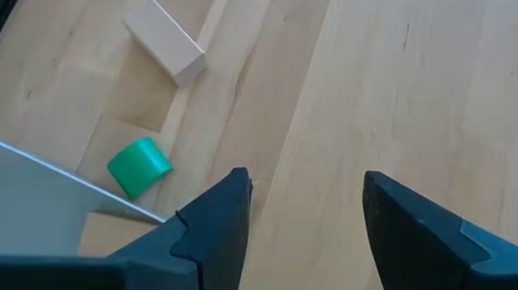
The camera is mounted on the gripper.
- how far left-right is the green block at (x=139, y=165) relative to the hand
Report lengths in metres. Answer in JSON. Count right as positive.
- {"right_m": -0.108}
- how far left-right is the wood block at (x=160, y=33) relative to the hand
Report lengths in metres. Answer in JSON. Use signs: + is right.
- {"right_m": -0.097}
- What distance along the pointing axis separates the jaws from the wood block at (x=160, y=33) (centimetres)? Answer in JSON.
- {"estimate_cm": 18.9}
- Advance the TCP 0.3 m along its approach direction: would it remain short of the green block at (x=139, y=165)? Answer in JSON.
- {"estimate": false}
